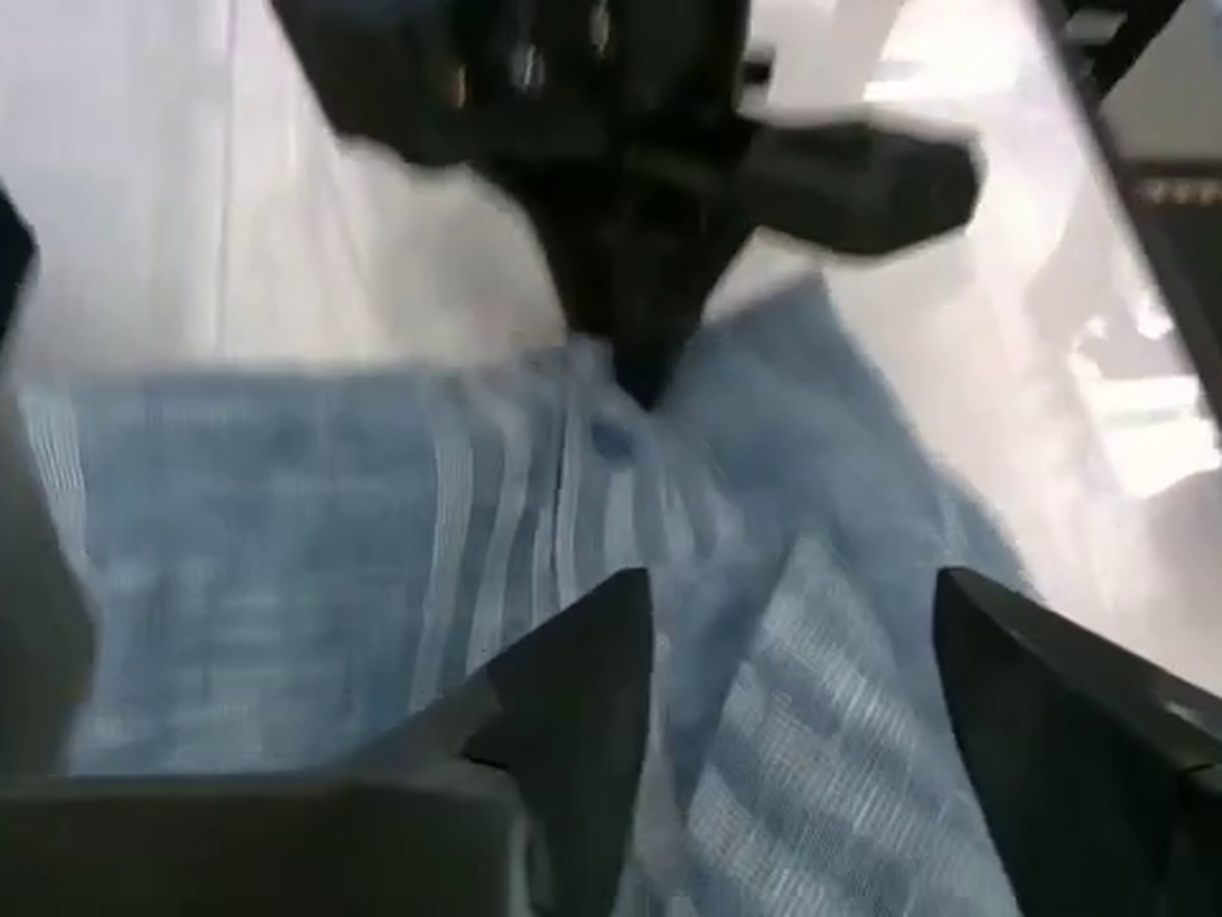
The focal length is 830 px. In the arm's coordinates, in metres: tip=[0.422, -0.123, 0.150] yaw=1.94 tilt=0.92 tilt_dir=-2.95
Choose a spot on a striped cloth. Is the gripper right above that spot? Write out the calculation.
Striped cloth: at (329, 531)
Spot straight below the gripper: (647, 793)
Gap right in the image ≈ -0.092 m
Gap up in the image ≈ 0.061 m
Image right, in the arm's axes = (cos(yaw), sin(yaw)) = (cos(1.94), sin(1.94)) = (-0.361, 0.933)
Image up, in the arm's axes = (-sin(yaw), cos(yaw)) = (-0.933, -0.361)
Move = gap right × image right + gap up × image up = -0.092 × (-0.361, 0.933) + 0.061 × (-0.933, -0.361) = (-0.024, -0.108) m
Goal = tip + move = (0.422, -0.123) + (-0.024, -0.108) = (0.398, -0.231) m
Distance to move = √((-0.024)² + (-0.108)²) = 0.111 m
Lined up (within 0.02 m)? 0.111 ≥ 0.02, so no
